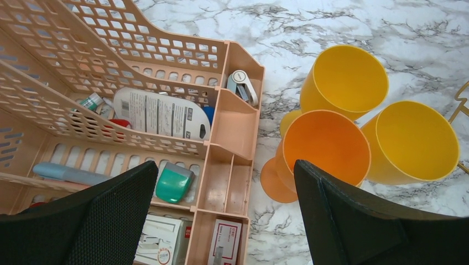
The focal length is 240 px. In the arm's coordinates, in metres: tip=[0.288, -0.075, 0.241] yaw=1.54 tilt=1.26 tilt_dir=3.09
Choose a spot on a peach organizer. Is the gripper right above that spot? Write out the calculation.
Peach organizer: pixel (83, 47)
Spot straight below the gripper: (221, 204)
Offset right in the picture ~ -0.169 m
Offset up in the picture ~ 0.168 m
Picture right, in the arm's axes = (cos(yaw), sin(yaw)) = (cos(1.54), sin(1.54)) = (0.031, 1.000)
Picture up, in the arm's axes = (-sin(yaw), cos(yaw)) = (-1.000, 0.031)
Move = offset right * picture right + offset up * picture up = -0.169 * (0.031, 1.000) + 0.168 * (-1.000, 0.031) = (-0.173, -0.164) m
New position = tip + move = (0.288, -0.075) + (-0.173, -0.164) = (0.115, -0.239) m
Length of the move = sqrt((-0.173)**2 + (-0.164)**2) = 0.238 m
Lined up (within 0.02 m)? 0.238 >= 0.02, so no
